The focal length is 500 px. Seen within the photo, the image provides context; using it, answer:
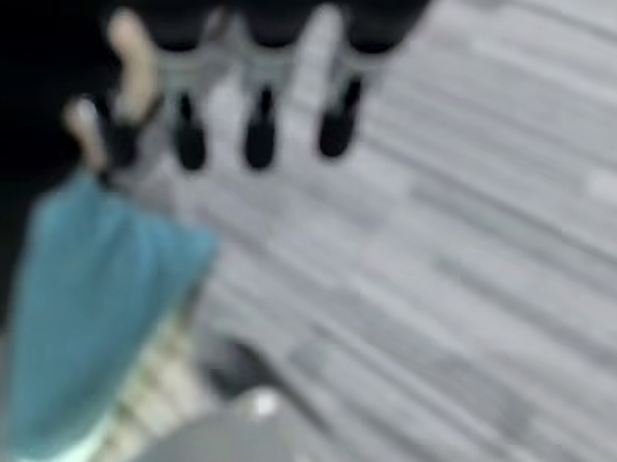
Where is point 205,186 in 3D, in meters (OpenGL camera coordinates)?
(-0.148, 0.064, -0.703)

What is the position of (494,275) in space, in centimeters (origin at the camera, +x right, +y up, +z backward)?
(21.5, -5.2, -62.4)

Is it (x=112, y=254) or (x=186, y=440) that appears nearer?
(x=186, y=440)

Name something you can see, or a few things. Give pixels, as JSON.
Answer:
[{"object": "blue cushion", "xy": [93, 312]}]

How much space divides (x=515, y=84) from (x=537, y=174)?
13.7cm

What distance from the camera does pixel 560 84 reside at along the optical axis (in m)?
0.715

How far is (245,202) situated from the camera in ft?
2.260

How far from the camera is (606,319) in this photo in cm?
59.4

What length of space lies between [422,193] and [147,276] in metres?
0.368

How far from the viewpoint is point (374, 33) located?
0.099 meters

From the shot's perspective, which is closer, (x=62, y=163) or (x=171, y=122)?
(x=62, y=163)

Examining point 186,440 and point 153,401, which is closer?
point 186,440

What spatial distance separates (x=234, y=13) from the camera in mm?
83

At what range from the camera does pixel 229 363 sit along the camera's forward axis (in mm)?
606

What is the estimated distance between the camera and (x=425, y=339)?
1.975 feet

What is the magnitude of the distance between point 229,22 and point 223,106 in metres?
0.664

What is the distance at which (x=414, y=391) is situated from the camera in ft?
1.907

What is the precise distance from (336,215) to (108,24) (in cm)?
61.0
